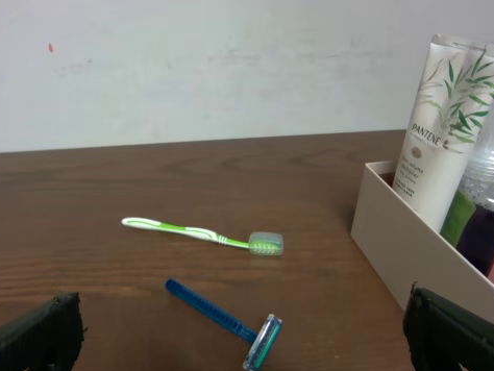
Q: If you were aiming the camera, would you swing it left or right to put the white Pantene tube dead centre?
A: Right.
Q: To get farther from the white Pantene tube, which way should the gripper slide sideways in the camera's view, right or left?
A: Left.
